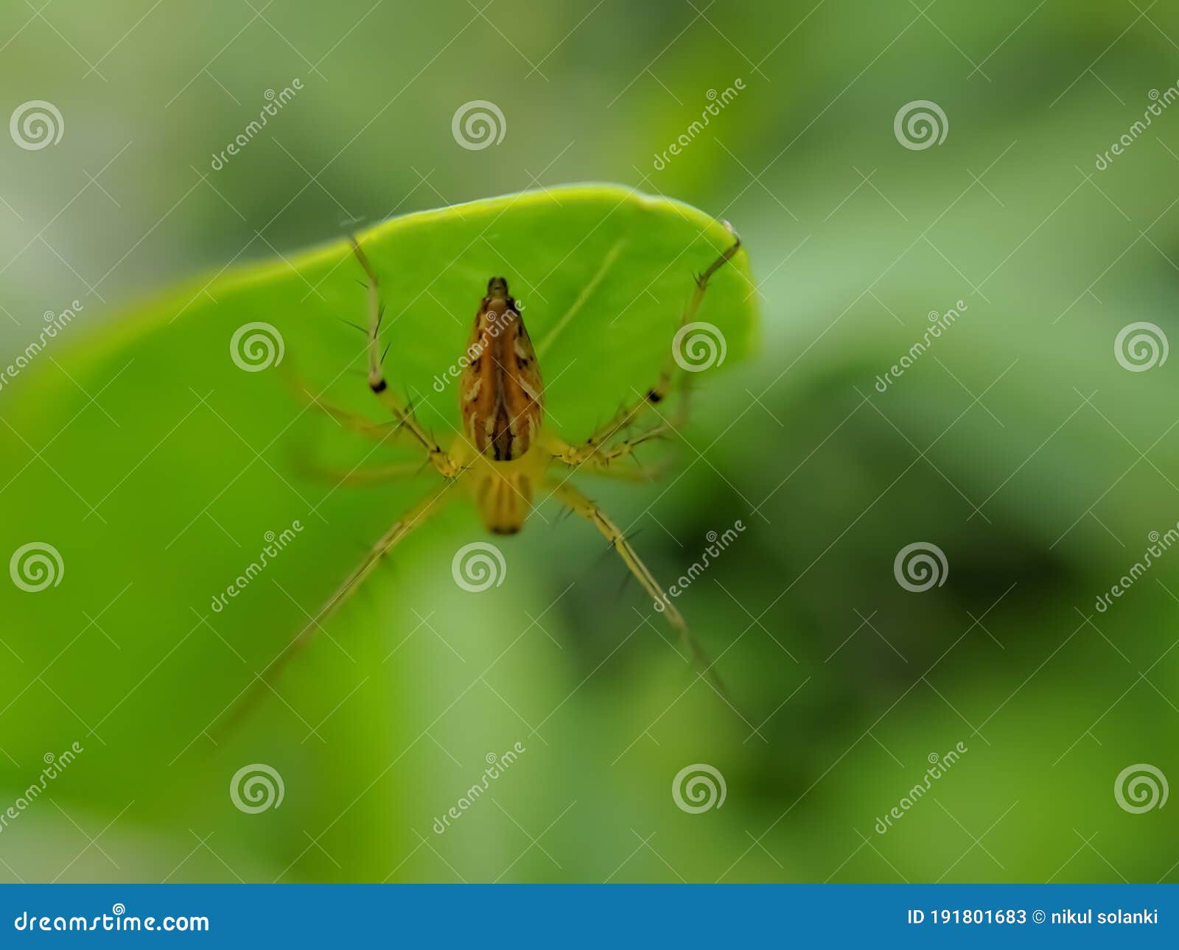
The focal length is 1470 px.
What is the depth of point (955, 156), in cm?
5.9
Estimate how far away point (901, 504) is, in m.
0.059
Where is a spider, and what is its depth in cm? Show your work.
Pixel: (505, 437)
Opposite edges: (264, 671), (738, 247)
Size in pixels = sqrt((738 - 264)^2 + (671 - 247)^2) = 636 px
Physical size ≈ 2.2 cm
Depth = focal length * physical size / size in pixels = 1470 * 2.2 / 636 = 5.1 cm
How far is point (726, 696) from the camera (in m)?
0.057
